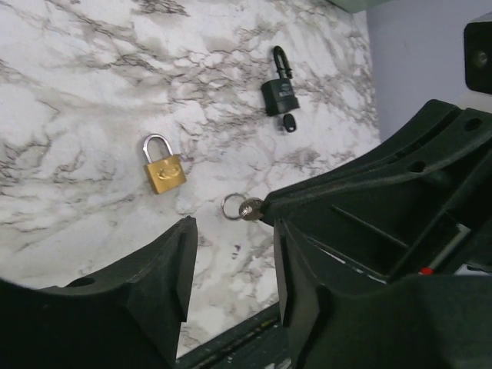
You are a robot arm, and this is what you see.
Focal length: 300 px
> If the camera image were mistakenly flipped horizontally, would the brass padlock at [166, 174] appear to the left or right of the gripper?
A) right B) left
A
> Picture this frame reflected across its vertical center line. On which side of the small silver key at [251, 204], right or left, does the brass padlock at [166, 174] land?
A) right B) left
A
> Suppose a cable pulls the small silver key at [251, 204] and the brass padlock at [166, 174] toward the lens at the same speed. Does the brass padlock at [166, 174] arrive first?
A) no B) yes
A
